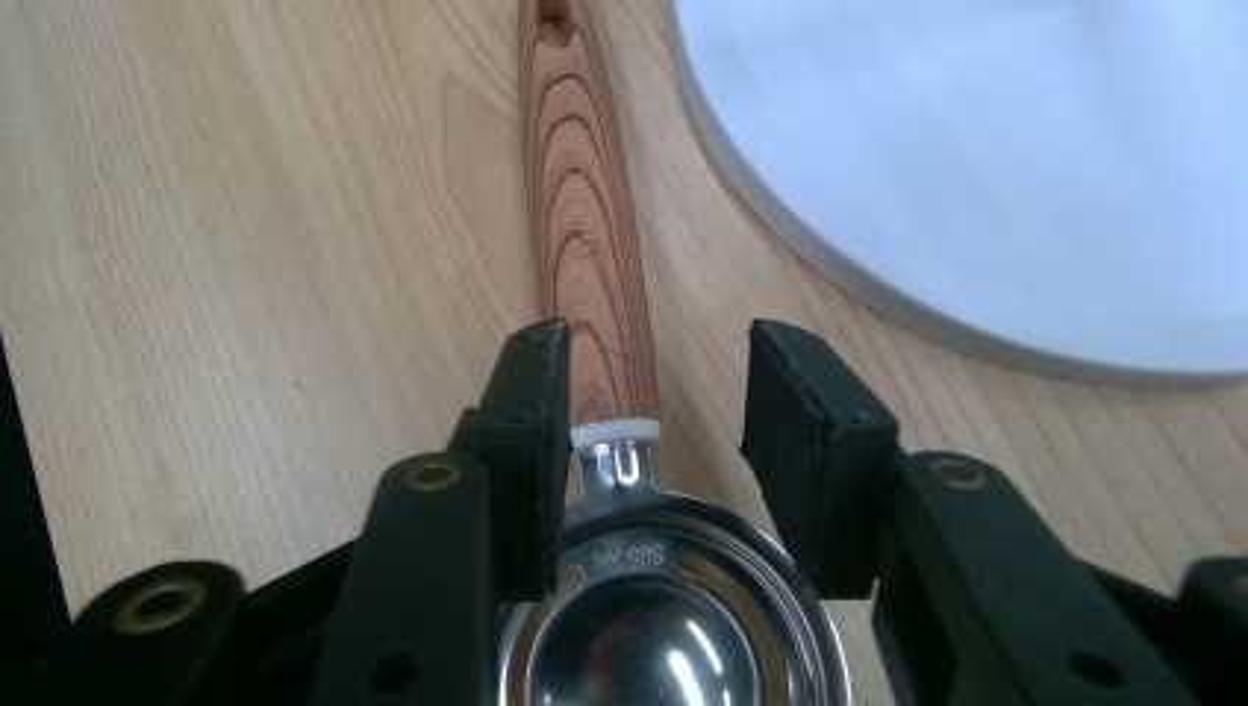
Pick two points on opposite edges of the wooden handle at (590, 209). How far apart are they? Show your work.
Actual size: about 2.2 cm
Endpoints: (531, 218), (630, 204)
Size in pixels = sqrt((630 - 531)^2 + (218 - 204)^2) = 100 px
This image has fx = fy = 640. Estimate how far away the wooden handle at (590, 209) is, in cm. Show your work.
Distance = focal length * actual size / size in pixels = 640 * 2.2 / 100 = 14.1 cm
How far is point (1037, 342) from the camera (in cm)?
12.9
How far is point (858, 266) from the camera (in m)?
0.14
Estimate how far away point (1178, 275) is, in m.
0.13
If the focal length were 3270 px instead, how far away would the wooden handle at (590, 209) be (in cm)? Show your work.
Distance = focal length * actual size / size in pixels = 3270 * 2.2 / 100 = 71.9 cm
